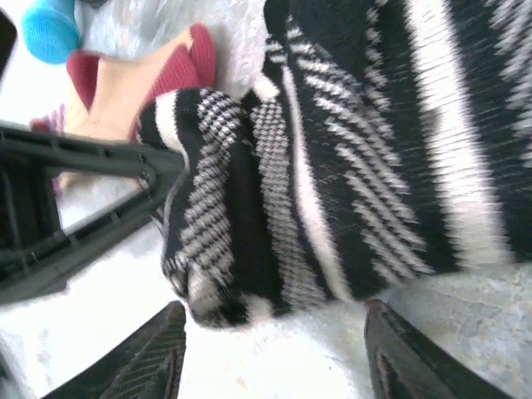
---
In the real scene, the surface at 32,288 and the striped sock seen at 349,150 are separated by 11 centimetres, point to point.
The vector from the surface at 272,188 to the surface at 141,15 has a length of 22 centimetres.
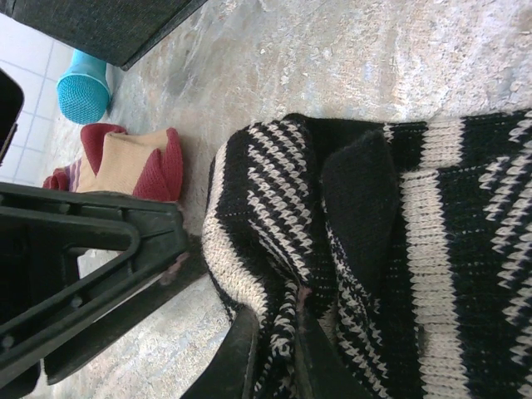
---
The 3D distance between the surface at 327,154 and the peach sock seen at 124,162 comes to 19 centimetres.
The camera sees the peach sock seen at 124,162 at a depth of 25 centimetres.
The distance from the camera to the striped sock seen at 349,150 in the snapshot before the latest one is 9 centimetres.
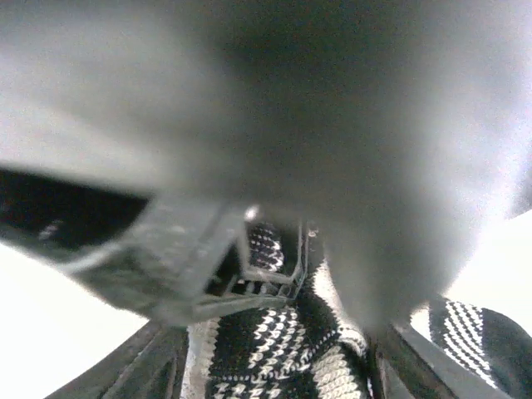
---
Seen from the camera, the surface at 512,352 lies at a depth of 15 centimetres.
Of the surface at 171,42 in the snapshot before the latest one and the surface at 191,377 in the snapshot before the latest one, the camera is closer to the surface at 191,377 in the snapshot before the latest one.
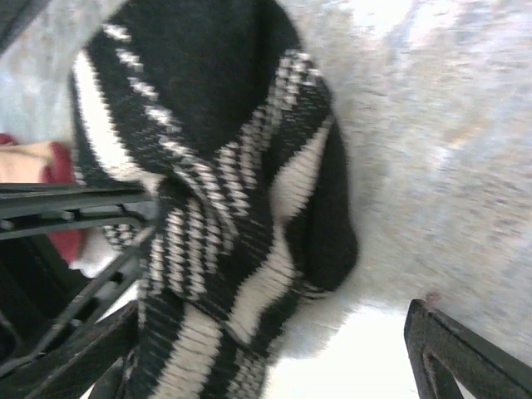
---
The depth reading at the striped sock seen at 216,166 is 8 centimetres.
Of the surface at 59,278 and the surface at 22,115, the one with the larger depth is the surface at 22,115.
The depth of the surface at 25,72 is 26 centimetres.
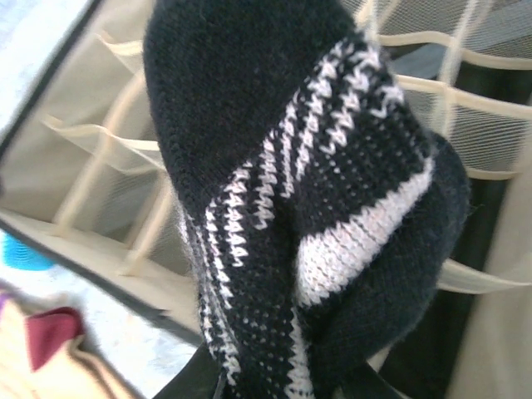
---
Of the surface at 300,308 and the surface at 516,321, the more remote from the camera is the surface at 516,321.
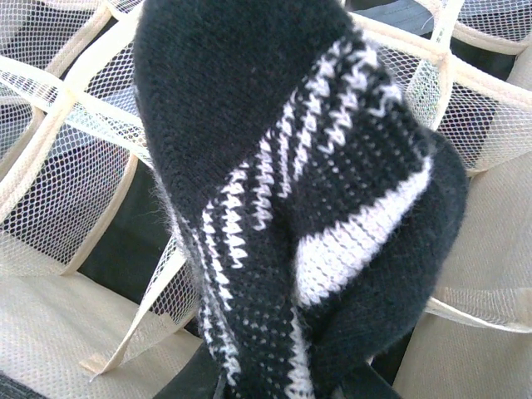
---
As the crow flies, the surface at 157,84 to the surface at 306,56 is 3 centimetres.
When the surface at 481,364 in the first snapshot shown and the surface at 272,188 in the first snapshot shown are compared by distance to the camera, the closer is the surface at 481,364 in the first snapshot shown.
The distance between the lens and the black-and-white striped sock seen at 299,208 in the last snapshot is 6 centimetres.
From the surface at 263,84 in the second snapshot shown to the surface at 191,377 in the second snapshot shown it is 15 centimetres.
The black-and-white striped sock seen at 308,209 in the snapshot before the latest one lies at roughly 6 centimetres from the camera.
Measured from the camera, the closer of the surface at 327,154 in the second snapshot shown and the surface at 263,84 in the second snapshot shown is the surface at 327,154 in the second snapshot shown.
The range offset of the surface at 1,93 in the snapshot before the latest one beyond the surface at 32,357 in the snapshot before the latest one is 17 centimetres.
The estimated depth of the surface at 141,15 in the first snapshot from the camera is 25 centimetres.
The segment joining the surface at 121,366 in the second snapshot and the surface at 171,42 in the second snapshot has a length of 24 centimetres.
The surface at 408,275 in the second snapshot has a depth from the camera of 9 centimetres.
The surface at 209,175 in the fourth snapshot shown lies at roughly 8 centimetres from the camera.
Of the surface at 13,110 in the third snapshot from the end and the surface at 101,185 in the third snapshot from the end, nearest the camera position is the surface at 101,185 in the third snapshot from the end.
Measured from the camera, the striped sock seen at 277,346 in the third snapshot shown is 10 centimetres away.
